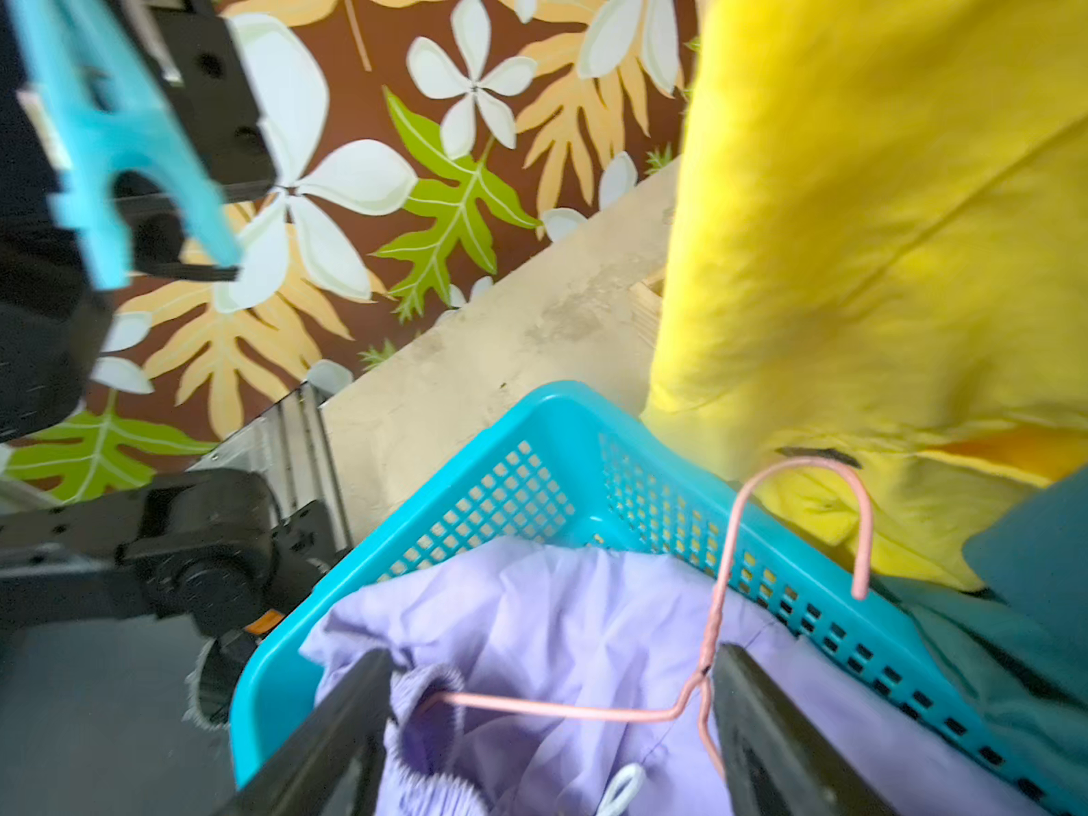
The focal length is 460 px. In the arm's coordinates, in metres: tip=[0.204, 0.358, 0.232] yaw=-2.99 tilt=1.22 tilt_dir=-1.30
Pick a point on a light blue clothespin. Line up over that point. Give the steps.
Light blue clothespin: pixel (107, 164)
Going straight down, the gripper lands at: (668, 781)
Error right in the picture: about -0.049 m
Error up in the picture: about 0.053 m
Picture right, in the arm's axes = (cos(yaw), sin(yaw)) = (cos(-2.99), sin(-2.99)) = (-0.989, -0.151)
Picture up, in the arm's axes = (-sin(yaw), cos(yaw)) = (0.151, -0.989)
Move = error right * picture right + error up * picture up = -0.049 * (-0.989, -0.151) + 0.053 * (0.151, -0.989) = (0.056, -0.045) m
New position = tip + move = (0.204, 0.358) + (0.056, -0.045) = (0.260, 0.313) m
Length of the move = sqrt(0.056^2 + (-0.045)^2) = 0.072 m
Already lined up (within 0.02 m)? 0.072 >= 0.02, so no
